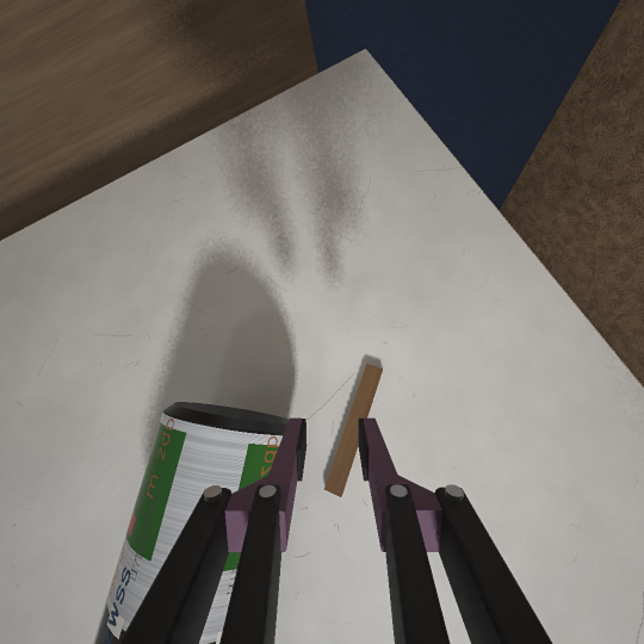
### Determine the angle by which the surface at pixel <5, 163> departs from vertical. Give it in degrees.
0 deg

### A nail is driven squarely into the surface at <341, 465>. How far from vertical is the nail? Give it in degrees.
0 deg

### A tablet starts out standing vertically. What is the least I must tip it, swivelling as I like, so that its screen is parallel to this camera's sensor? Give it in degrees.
70 deg

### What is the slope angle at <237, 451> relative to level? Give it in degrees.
32 deg

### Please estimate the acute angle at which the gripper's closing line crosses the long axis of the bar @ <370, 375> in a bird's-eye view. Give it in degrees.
69 deg

